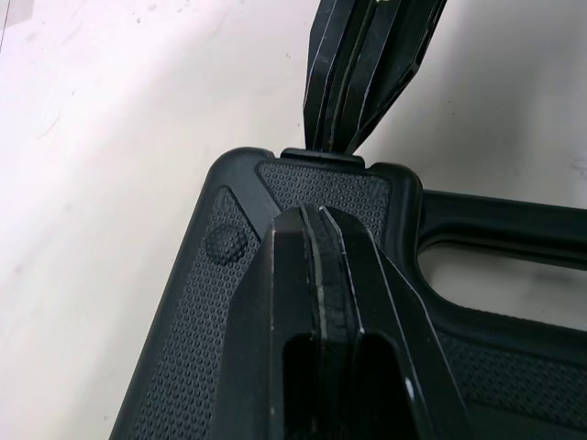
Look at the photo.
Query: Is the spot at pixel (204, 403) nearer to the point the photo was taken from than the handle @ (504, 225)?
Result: Yes.
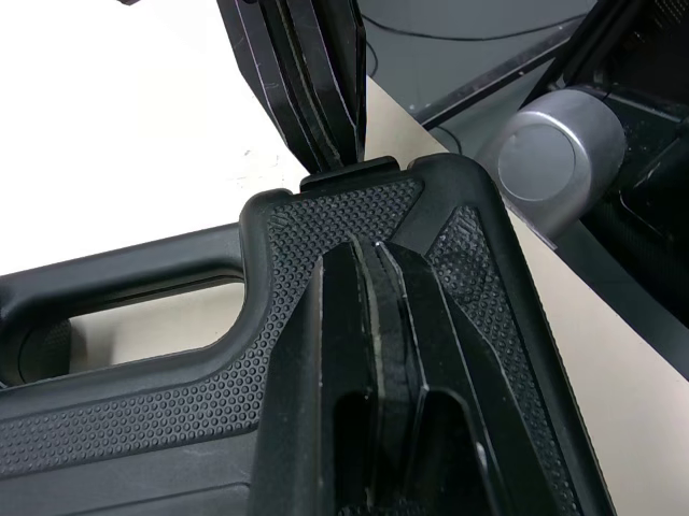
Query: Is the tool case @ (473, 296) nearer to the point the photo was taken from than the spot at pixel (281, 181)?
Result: Yes.
